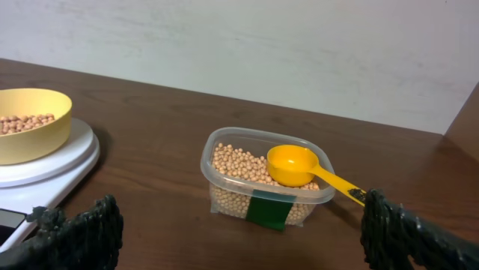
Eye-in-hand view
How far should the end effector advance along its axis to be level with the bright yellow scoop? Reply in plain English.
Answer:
About 20.9 centimeters, forward only.
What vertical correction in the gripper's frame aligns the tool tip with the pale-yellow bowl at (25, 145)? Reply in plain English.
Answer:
Move the gripper 4.4 centimeters down.
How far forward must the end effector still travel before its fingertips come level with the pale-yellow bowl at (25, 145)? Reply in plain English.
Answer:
Approximately 14.9 centimeters.
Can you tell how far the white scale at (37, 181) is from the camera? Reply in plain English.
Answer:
Roughly 27.4 centimeters.
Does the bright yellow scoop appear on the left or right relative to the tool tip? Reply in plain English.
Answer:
It's right for the bright yellow scoop.
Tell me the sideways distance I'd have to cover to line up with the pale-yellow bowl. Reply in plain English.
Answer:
Around 22.1 centimeters left.
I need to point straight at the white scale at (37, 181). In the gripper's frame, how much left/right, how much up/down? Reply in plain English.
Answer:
You'd move 22.8 centimeters left and 9.2 centimeters down.
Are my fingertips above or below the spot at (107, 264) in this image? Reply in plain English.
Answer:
In the image, the fingertips are above the spot at (107, 264).
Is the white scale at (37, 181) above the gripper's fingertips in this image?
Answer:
Yes.
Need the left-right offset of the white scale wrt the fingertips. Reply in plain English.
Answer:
Should be 22.8 centimeters left.
